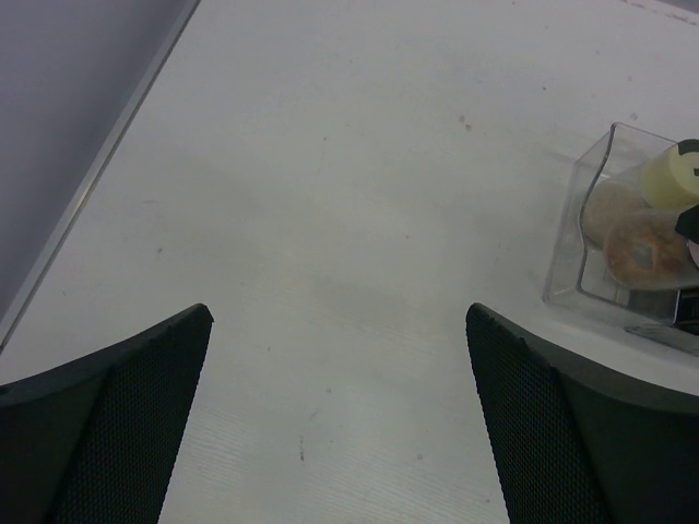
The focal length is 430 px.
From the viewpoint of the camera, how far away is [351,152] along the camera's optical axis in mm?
409

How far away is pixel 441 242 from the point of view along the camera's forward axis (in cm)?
39.4

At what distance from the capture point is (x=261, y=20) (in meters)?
0.438

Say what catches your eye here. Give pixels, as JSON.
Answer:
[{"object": "tray", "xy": [579, 219]}]

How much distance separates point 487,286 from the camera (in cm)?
38.7

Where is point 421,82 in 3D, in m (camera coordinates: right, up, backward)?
(0.066, 0.187, -0.432)

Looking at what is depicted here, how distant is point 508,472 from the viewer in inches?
4.46

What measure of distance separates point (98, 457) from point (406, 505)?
0.312m

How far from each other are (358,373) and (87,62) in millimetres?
385

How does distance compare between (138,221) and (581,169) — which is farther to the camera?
(581,169)

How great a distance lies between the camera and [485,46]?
449 mm

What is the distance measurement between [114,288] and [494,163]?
0.368 metres

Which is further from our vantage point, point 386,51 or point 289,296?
point 386,51

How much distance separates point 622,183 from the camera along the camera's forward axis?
1.171ft

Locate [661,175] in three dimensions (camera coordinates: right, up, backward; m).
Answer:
(0.224, 0.067, -0.310)

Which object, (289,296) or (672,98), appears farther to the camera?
(672,98)

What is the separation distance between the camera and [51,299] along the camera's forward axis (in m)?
0.357

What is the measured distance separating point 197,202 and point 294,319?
0.140 m
